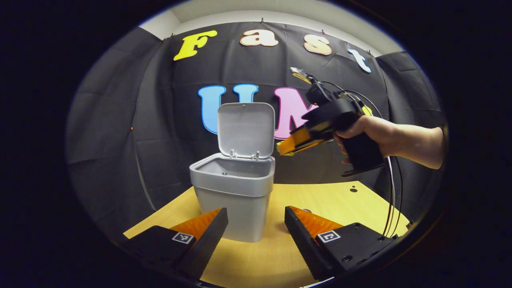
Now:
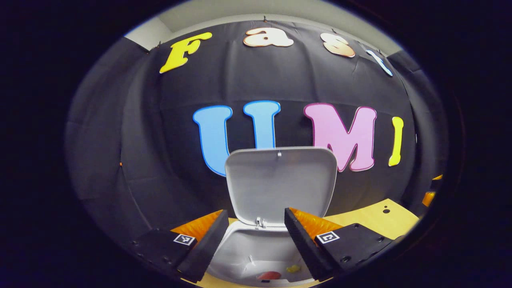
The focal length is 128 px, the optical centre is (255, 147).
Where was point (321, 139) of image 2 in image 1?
[285, 111]
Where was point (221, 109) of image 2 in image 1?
[218, 87]
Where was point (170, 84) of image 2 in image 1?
[181, 68]
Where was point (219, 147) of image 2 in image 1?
[213, 113]
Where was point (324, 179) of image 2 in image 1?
[268, 123]
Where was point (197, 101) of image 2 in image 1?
[202, 82]
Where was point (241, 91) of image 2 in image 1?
[233, 76]
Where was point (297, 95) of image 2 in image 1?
[271, 81]
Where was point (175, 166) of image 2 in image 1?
[178, 128]
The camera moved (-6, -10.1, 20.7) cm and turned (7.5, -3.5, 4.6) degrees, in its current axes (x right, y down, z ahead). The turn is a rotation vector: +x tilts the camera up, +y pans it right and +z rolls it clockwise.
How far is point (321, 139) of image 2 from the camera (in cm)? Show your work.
Same point in image 1: (285, 111)
Lens distortion: too large to triangulate
Depth by eye: about 41.4 cm
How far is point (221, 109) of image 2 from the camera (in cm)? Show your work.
Same point in image 1: (218, 87)
Lens distortion: too large to triangulate
Depth by eye: about 41.5 cm
